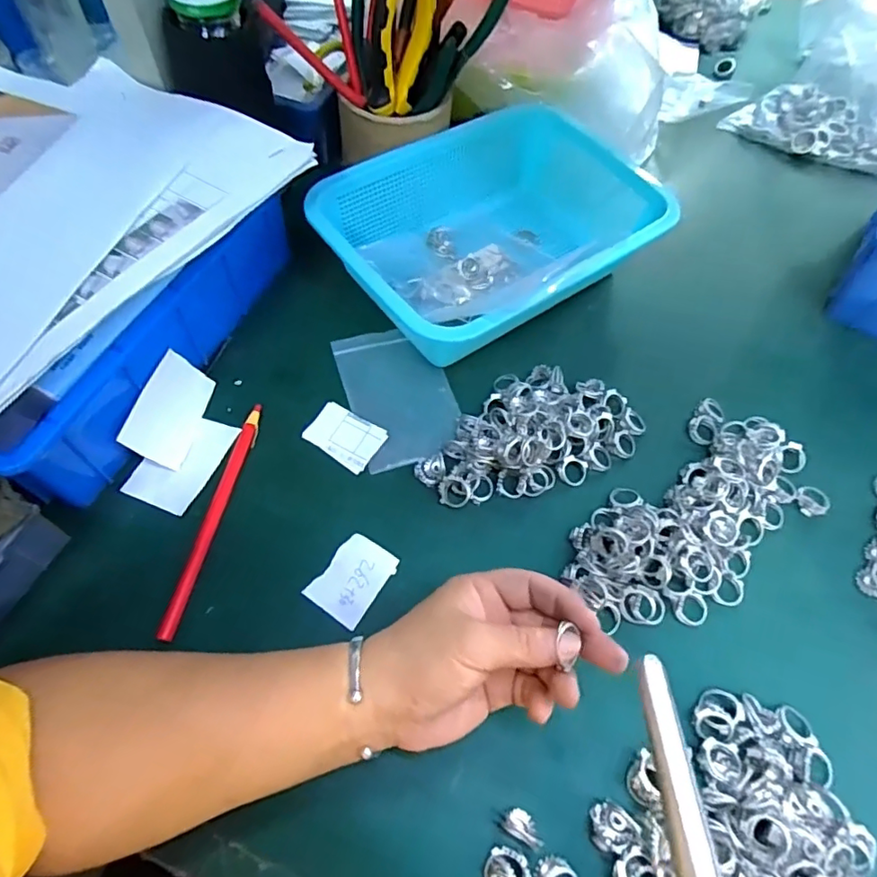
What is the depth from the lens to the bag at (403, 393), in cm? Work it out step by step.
Opposite edges: (373, 333), (412, 465)
Physical size across the view: about 10.8 cm
Apparent size = sqrt((412 - 373)^2 + (465 - 333)^2) = 138 px
Focal length: about 560 px
Distance = focal length * physical size / apparent size = 560 * 10.8 / 138 = 43.8 cm
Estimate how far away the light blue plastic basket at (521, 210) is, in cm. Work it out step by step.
Opposite edges: (363, 292), (610, 150)
Physical size across the view: about 24.5 cm
Apparent size = sqrt((610 - 363)^2 + (292 - 150)^2) = 285 px
Distance = focal length * physical size / apparent size = 560 * 24.5 / 285 = 48.1 cm
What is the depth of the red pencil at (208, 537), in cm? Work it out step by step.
Opposite edges: (259, 405), (162, 642)
Physical size across the view: about 17.0 cm
Apparent size = sqrt((259 - 162)^2 + (642 - 405)^2) = 256 px
Distance = focal length * physical size / apparent size = 560 * 17.0 / 256 = 37.2 cm
